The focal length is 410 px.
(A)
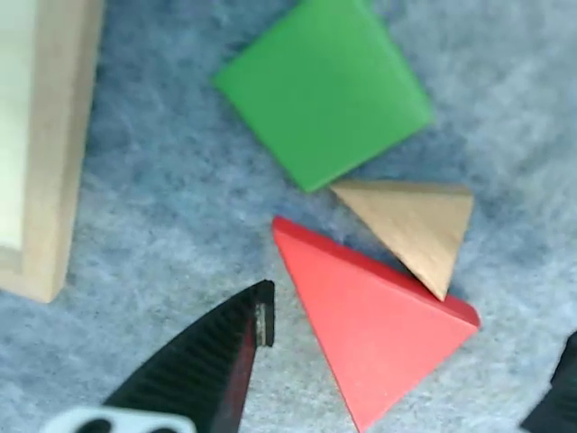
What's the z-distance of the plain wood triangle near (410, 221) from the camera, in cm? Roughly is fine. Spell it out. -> ten centimetres
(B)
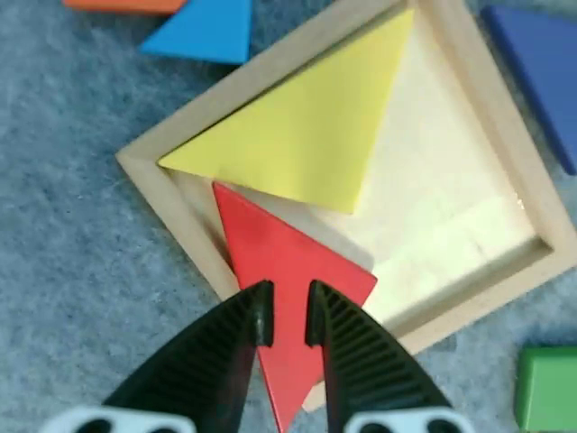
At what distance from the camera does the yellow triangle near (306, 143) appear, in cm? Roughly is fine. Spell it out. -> thirteen centimetres
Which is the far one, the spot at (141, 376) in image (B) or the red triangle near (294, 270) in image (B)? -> the red triangle near (294, 270) in image (B)
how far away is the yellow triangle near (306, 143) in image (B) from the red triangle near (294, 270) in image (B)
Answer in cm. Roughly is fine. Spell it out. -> four centimetres
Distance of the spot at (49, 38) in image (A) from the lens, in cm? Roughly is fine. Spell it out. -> nine centimetres
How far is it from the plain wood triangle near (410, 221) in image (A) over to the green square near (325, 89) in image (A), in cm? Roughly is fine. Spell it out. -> four centimetres
